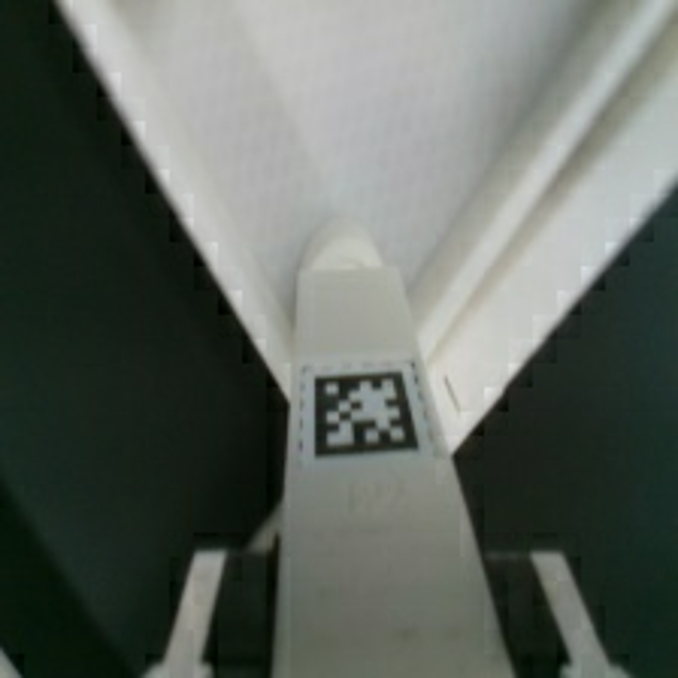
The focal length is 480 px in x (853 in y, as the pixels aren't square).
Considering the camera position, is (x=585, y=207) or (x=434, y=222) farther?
(x=434, y=222)

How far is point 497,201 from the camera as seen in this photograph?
16.8cm

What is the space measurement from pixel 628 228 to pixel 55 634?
240 mm

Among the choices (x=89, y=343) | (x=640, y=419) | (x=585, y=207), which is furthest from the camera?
(x=640, y=419)

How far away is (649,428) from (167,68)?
215 mm

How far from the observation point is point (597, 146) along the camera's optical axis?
0.530 feet

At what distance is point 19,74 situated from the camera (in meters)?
0.17

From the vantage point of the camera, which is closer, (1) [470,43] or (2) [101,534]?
(1) [470,43]

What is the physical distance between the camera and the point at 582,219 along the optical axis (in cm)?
16.3

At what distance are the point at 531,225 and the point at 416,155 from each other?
44 mm

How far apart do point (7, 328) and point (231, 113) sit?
0.10 m

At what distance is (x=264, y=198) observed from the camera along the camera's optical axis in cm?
17.8

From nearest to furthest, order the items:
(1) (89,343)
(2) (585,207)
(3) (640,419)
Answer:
(2) (585,207), (1) (89,343), (3) (640,419)

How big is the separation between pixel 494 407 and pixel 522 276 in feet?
0.16

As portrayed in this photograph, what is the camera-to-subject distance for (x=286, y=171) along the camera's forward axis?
17.7 cm

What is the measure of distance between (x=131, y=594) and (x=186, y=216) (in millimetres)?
106

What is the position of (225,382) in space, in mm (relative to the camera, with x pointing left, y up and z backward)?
(47, -11, -190)

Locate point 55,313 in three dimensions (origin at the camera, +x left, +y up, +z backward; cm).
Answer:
(10.8, 0.4, -18.0)

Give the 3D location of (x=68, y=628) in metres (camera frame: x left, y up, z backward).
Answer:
(0.116, -0.070, -0.202)

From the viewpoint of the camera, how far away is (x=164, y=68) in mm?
167

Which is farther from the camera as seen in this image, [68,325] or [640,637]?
[640,637]

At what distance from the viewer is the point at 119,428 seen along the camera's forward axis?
190mm

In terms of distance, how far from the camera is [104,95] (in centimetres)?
16.8
